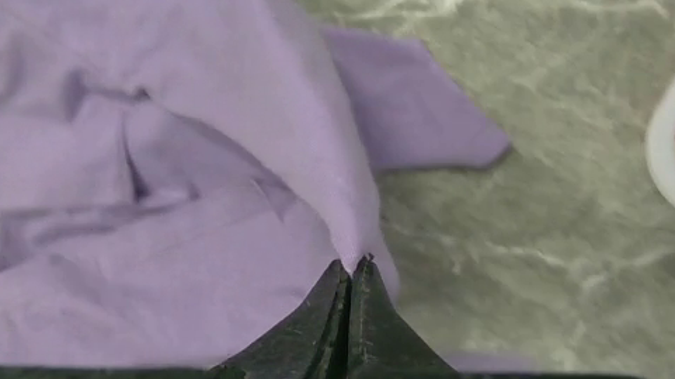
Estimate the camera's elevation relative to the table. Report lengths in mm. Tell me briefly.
The lens's height over the table is 381 millimetres.
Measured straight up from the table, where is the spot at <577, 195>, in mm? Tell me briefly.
Measured up from the table, the spot at <577, 195> is at 0 millimetres.
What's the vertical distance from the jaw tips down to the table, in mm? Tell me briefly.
To bring its tips level with the table, the hand must descend 231 millimetres.
